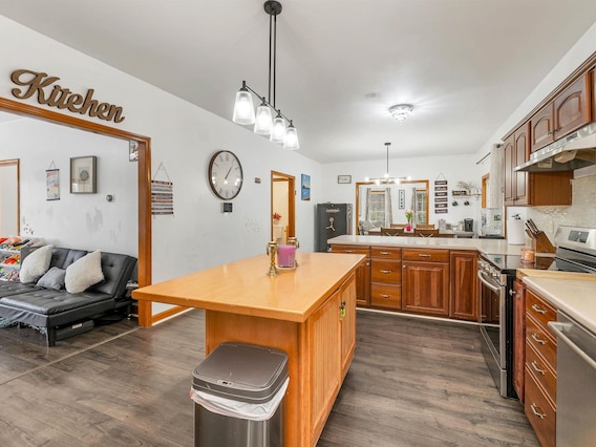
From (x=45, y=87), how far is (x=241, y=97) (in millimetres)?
1707

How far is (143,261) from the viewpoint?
317 cm

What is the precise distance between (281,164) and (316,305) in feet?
16.1

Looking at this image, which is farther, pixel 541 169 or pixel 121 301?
pixel 121 301

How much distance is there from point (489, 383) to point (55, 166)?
5.60m

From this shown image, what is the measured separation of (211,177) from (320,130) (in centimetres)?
190

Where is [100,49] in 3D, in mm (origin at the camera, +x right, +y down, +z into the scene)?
(-1627, -1436, 2475)

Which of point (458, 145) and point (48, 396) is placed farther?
point (458, 145)

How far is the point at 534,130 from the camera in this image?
2.30 meters

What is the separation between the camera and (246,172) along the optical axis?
4.69 meters

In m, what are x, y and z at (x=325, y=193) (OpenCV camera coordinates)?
(0.79, -0.82, 7.91)

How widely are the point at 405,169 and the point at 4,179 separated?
307 inches

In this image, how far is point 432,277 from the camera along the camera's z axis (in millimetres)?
3255

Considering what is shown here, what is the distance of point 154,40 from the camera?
7.57 ft

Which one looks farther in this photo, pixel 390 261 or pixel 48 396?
pixel 390 261

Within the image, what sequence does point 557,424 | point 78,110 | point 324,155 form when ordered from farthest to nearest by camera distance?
1. point 324,155
2. point 78,110
3. point 557,424

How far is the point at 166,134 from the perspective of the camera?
3.37m

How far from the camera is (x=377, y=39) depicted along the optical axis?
2170 millimetres

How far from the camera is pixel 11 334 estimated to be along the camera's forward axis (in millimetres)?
3137

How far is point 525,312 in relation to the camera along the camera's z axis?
1668 mm

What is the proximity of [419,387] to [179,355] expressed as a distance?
199cm

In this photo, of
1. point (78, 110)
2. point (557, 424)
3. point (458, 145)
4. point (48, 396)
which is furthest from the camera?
point (458, 145)

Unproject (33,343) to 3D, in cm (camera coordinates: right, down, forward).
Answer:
(-253, 115, 290)
